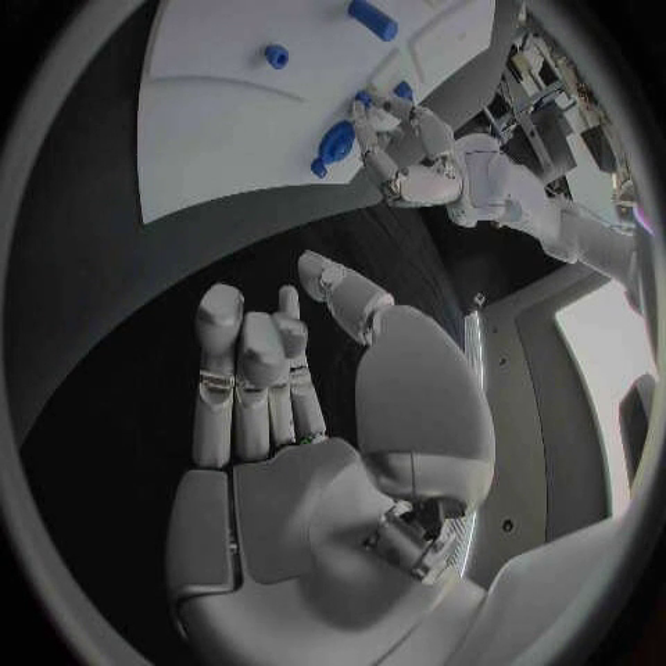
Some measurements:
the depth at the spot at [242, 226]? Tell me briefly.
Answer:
Maybe 25.6 cm.
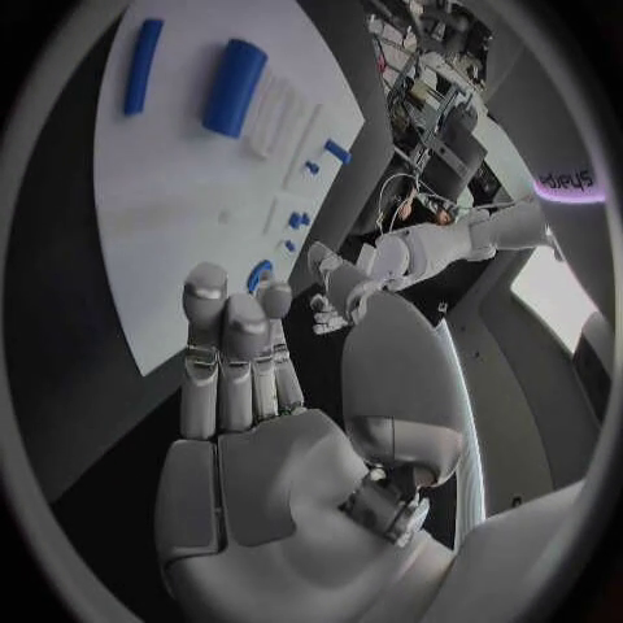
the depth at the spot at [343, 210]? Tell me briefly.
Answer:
Maybe 52.2 cm.
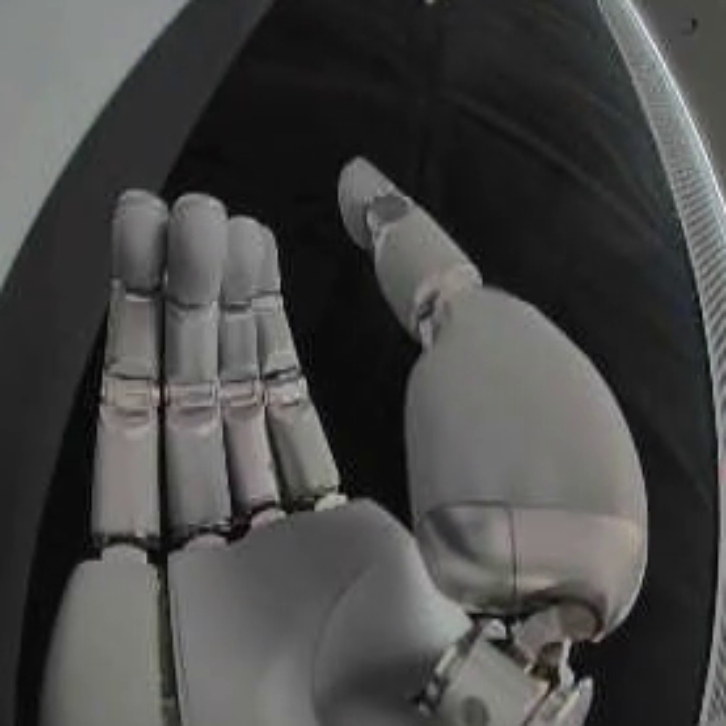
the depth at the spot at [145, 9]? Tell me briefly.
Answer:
Maybe 15.8 cm.
